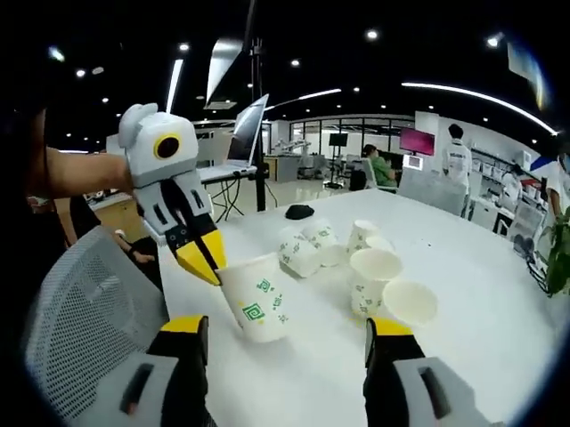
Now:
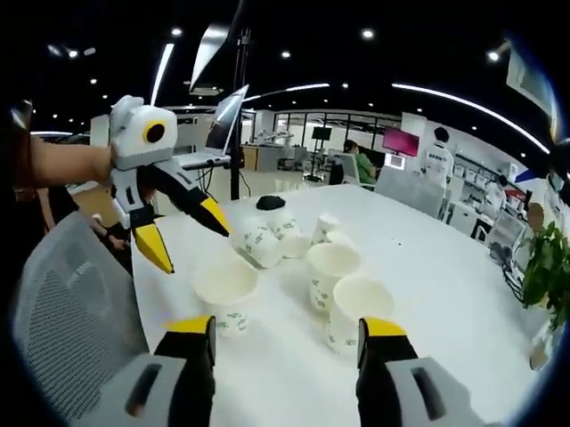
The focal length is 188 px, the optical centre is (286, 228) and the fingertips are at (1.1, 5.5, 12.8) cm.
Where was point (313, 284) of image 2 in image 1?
[356, 290]
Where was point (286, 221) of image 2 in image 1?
[321, 229]
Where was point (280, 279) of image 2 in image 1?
[319, 288]
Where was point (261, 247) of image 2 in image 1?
[299, 257]
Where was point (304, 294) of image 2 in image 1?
[344, 300]
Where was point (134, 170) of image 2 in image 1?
[155, 184]
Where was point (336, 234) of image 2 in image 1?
[374, 239]
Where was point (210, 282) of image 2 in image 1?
[249, 295]
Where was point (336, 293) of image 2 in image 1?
[385, 297]
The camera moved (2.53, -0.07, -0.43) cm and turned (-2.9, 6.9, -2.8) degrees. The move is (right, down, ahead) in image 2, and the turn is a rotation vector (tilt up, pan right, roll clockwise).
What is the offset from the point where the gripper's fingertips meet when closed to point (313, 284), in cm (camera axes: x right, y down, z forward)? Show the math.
Same point in image 1: (356, 290)
Lens distortion: too large to triangulate
Depth ≈ 24.2 cm
Right of the camera ≈ 3.6 cm
Down from the camera ≈ 7.5 cm
Offset = (right, down, depth) − fingertips = (3.6, 7.5, 24.2) − (1.1, 5.5, 12.8) = (2.5, 2.0, 11.4) cm
Between the fingers? no
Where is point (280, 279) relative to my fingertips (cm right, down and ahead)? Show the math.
Same point in image 1: (319, 288)
Lens distortion: too large to triangulate
Depth ≈ 31.5 cm
Right of the camera ≈ -0.9 cm
Down from the camera ≈ 8.9 cm
Offset = (right, down, depth) − fingertips = (-0.9, 8.9, 31.5) − (1.1, 5.5, 12.8) = (-2.0, 3.4, 18.7) cm
Between the fingers? no
